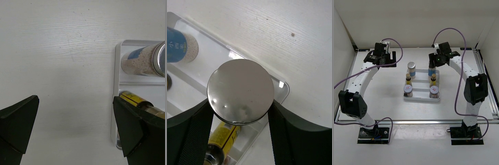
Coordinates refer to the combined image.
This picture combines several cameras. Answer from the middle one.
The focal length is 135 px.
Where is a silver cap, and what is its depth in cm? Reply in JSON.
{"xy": [240, 91], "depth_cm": 11.5}
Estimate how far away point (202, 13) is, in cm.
26.6
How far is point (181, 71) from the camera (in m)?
0.29
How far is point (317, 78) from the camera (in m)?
0.25
